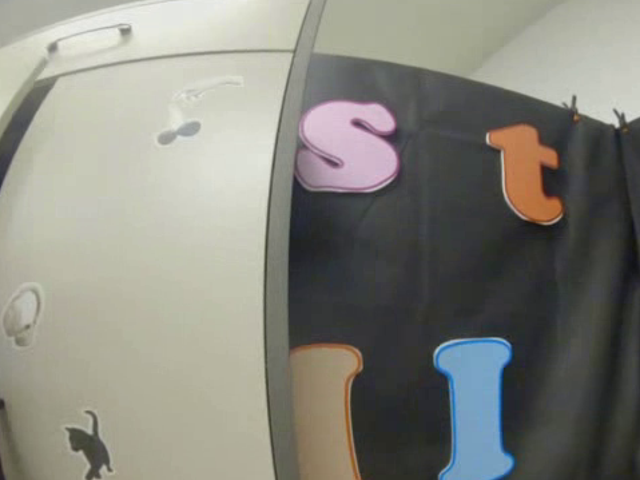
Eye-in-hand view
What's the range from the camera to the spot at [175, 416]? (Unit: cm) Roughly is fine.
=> Around 26 cm
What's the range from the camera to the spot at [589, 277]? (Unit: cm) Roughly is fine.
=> Around 75 cm
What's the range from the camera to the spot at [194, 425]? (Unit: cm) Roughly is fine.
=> Around 26 cm
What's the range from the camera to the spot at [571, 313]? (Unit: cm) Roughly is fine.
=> Around 73 cm
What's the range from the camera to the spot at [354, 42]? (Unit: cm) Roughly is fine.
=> Around 192 cm
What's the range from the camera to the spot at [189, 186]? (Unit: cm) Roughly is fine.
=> Around 33 cm
